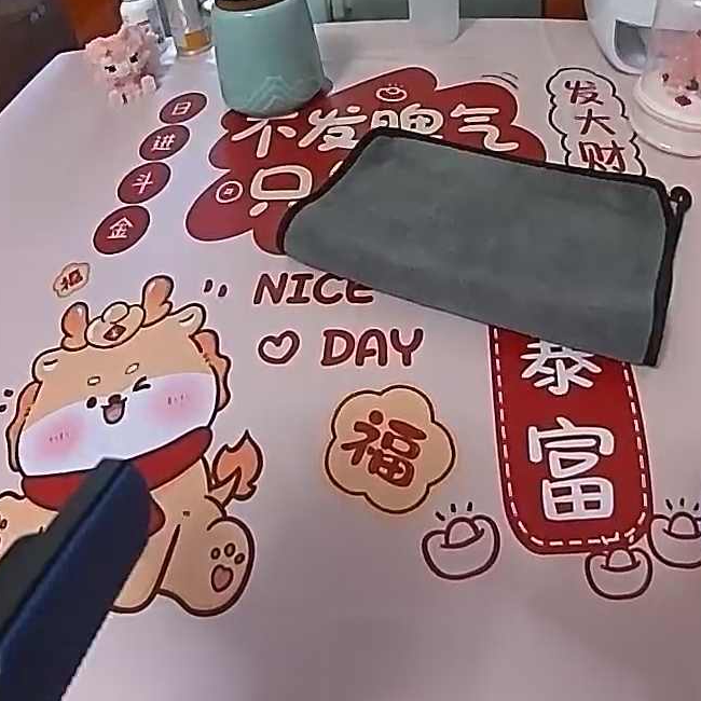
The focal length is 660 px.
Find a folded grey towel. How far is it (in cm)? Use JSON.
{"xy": [490, 242], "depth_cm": 51.8}
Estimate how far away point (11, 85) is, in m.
0.975
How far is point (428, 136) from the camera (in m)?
0.642
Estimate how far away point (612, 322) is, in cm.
44.2
